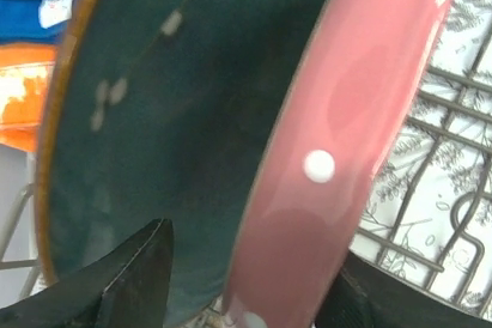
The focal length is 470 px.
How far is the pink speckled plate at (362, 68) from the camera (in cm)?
9.6
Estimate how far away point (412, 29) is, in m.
0.09
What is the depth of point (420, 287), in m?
0.26
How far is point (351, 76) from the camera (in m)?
0.09
